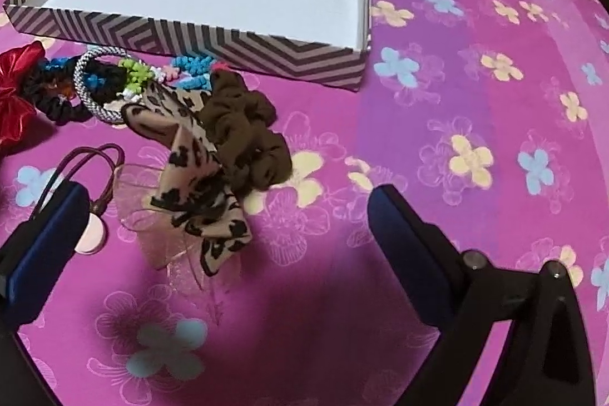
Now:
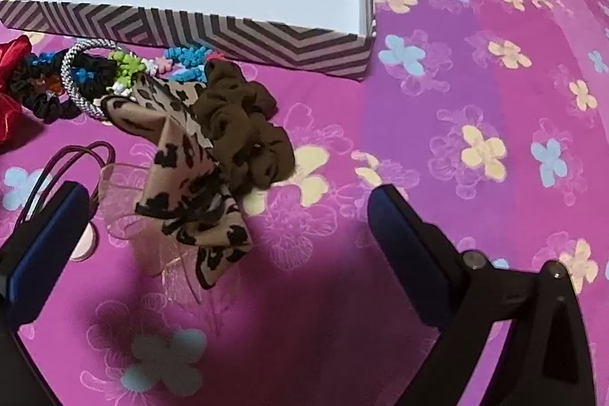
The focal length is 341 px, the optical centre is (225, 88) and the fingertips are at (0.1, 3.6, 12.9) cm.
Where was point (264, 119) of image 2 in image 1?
[264, 126]
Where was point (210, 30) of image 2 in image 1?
[215, 42]
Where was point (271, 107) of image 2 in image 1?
[271, 115]
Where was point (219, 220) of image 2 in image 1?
[222, 216]
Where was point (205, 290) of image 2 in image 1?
[208, 278]
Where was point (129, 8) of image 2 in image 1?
[139, 18]
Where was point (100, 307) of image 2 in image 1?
[108, 298]
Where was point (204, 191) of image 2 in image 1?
[209, 190]
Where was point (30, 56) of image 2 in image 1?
[43, 61]
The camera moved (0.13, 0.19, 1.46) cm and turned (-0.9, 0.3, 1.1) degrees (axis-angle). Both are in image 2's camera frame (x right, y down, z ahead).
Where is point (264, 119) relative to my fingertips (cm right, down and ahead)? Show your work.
Same point in image 1: (264, 126)
Lens distortion: small
With the camera's turn undone = (264, 126) rotated by (0.9, -0.3, -1.1) degrees = (263, 120)
Disparity in x = 263 − 264 = -1 px, too small to triangulate
Depth ≈ 17.4 cm
Right of the camera = (x − centre x) × depth ÷ focal length = (264 − 225) × 17.4 ÷ 341 = 2.0 cm
Down from the camera = (y − centre y) × depth ÷ focal length = (119 − 88) × 17.4 ÷ 341 = 1.6 cm
Offset = (right, down, depth) − fingertips = (2.0, 1.6, 17.4) − (0.1, 3.6, 12.9) = (1.9, -2.0, 4.5) cm
If I closed now, would that point be between the fingertips? no
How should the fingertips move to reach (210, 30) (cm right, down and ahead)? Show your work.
Same point in image 1: (215, 42)
Lens distortion: small
With the camera's turn undone = (215, 42) rotated by (0.9, -0.3, -1.1) degrees = (212, 37)
Disparity in y = 37 − 30 = 7 px, too small to triangulate
Depth ≈ 21.0 cm
Right of the camera = (x − centre x) × depth ÷ focal length = (210 − 225) × 21.0 ÷ 341 = -0.9 cm
Down from the camera = (y − centre y) × depth ÷ focal length = (30 − 88) × 21.0 ÷ 341 = -3.6 cm
Offset = (right, down, depth) − fingertips = (-0.9, -3.6, 21.0) − (0.1, 3.6, 12.9) = (-1.0, -7.2, 8.1) cm
If I closed now, would that point be between the fingertips? no
